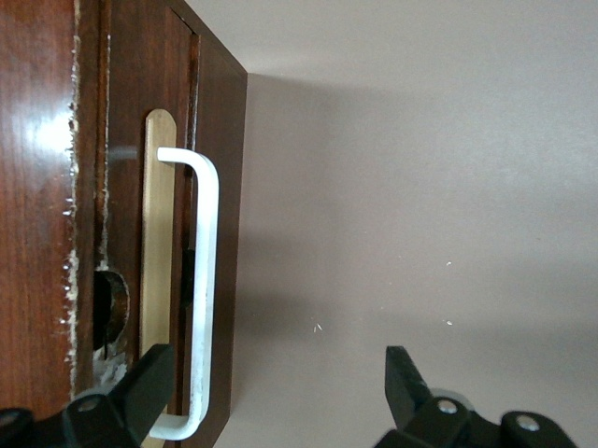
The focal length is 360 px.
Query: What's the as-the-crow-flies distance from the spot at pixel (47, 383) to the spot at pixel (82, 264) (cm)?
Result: About 5 cm
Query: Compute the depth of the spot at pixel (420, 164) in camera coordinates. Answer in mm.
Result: About 322 mm
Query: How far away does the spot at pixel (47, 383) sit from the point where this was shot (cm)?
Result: About 15 cm
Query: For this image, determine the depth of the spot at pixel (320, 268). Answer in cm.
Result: About 34 cm
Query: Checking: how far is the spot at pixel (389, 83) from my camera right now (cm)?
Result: About 32 cm
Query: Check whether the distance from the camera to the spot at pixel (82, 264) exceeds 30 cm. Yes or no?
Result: No
